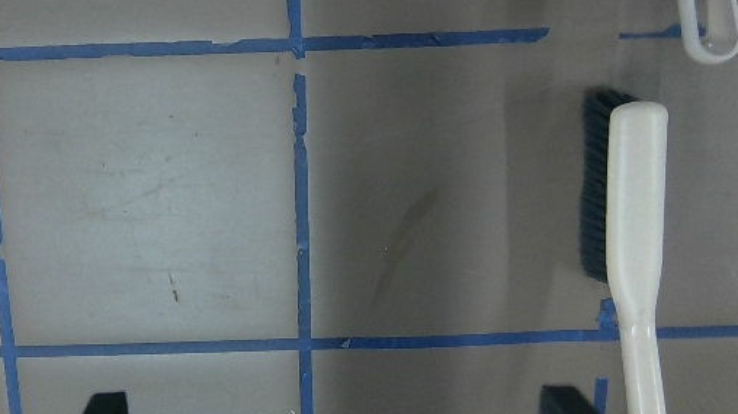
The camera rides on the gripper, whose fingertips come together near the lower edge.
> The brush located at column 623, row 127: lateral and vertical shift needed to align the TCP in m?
0.218 m to the right, 0.051 m up
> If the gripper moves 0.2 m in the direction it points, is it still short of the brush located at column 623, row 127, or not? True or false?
true
